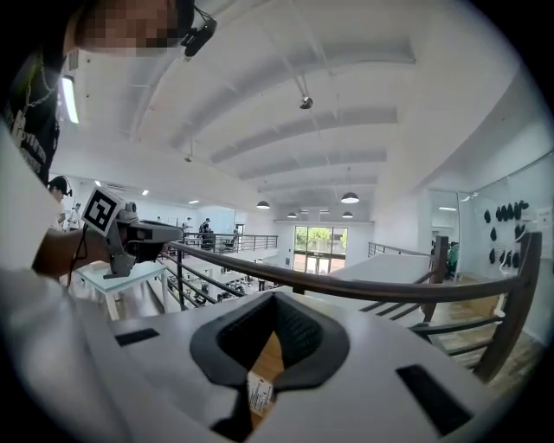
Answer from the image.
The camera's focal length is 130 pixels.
1. Could you check which is nearer to the camera, the spot at x=310, y=283 or the spot at x=238, y=164?
The spot at x=310, y=283.
2. what depth is the spot at x=393, y=221 at
Measure in m.
3.11 m.
3. Along the viewing direction, how far away is the spot at x=274, y=176? Measure in m.
5.11 m.
4. What is the true 3D distance from the spot at x=292, y=138 to the spot at x=310, y=283? Measure in m.
3.64 m.
